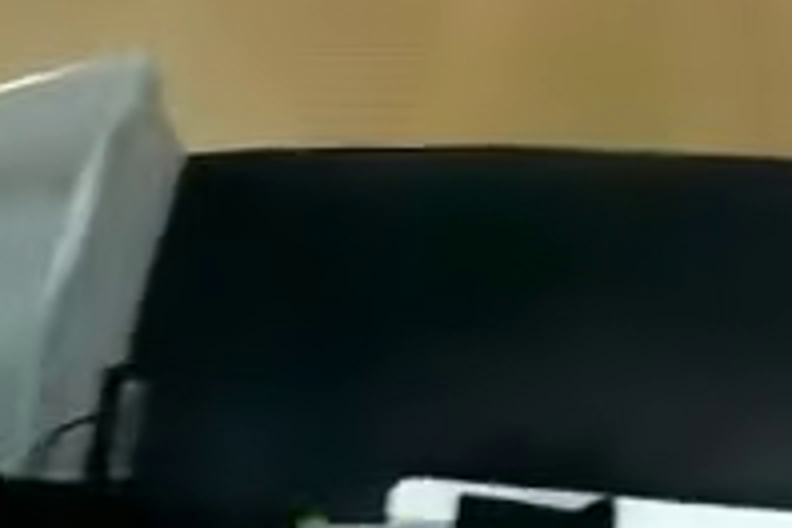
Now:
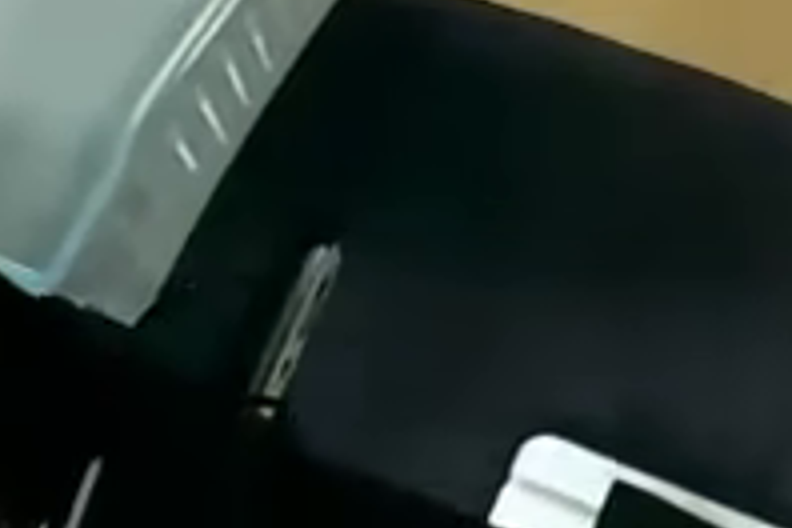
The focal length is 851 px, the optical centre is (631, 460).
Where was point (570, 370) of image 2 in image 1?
[417, 424]
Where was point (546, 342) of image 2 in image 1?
[390, 407]
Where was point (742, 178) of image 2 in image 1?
[515, 223]
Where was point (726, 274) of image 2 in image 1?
[519, 306]
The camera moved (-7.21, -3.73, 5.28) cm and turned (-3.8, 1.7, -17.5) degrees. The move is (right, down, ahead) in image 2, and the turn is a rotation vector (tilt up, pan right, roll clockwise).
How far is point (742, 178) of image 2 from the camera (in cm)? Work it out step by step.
In image 1: (515, 223)
Lens distortion: too large to triangulate
Depth ≈ 33.5 cm
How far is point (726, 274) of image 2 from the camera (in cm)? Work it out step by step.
In image 1: (519, 306)
Lens distortion: small
Without the rotation = (519, 306) rotated by (3.8, -1.7, 17.5) degrees = (553, 216)
Disparity in x = 553 − 726 = -173 px
Pixels from centre = 553 − 631 = -78 px
Depth = (focal length × move right − pixels from centre × move ahead) ÷ disparity = (851 × (-7.21) − (-78) × 5.28) ÷ (-173) = (-6135.71 − (-411.84)) ÷ (-173) = -5723.87 ÷ (-173) = 33.1 cm
